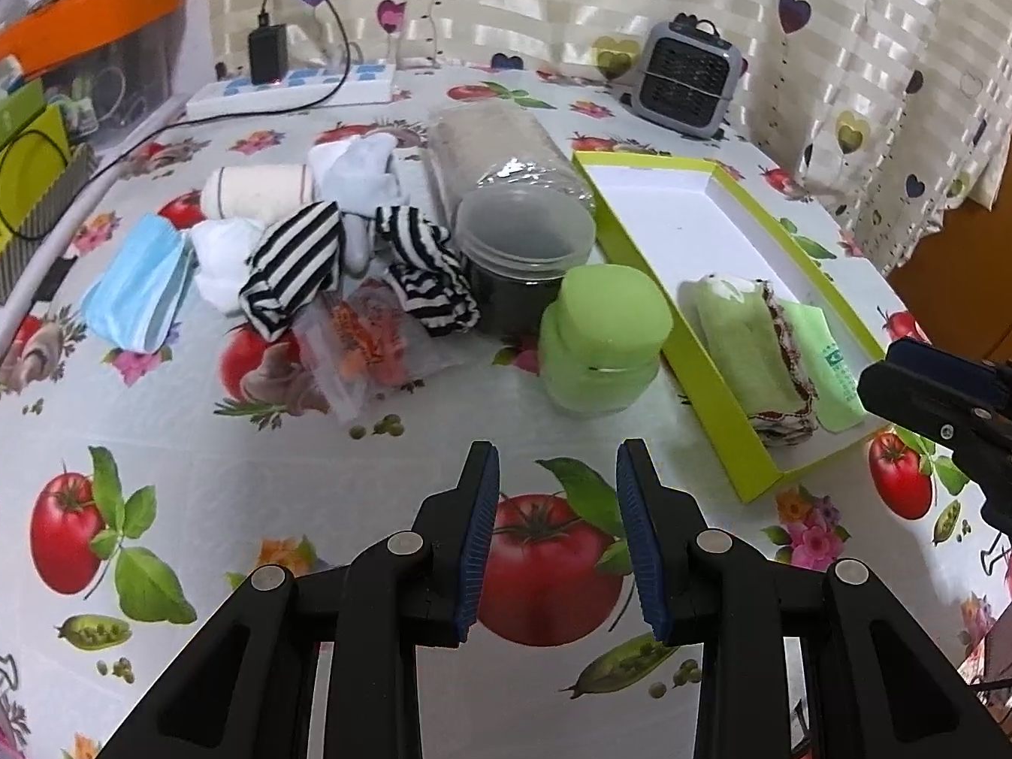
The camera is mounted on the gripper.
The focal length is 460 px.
Prompt: Which side of the image, left or right, is nearer to the small heater at <691, 79>?
A) left
B) right
Response: B

Prompt: In a horizontally flipped copy of this photo, which side would the green-lidded jar at <605, 343> be on compared with the cream roll at <258, 188>, right or left?
A) left
B) right
Response: A

Prompt: Tracing a straight line with your finger from the cream roll at <258, 188> toward the green-lidded jar at <605, 343>, do you move right or left?
A) left
B) right
Response: B

Prompt: To focus on the small heater at <691, 79> instead of the white sock at <357, 169>, should a photographer set the lens farther or nearer?
A) nearer
B) farther
Response: B

Prompt: In a vertically flipped version of this photo, is the small heater at <691, 79> on the right or left?
A) right
B) left
Response: A

Prompt: If the robot turned its wrist camera as little as possible so that the striped cloths at <296, 268> just slipped out of view, would it turn left or right?
A) right
B) left
Response: A

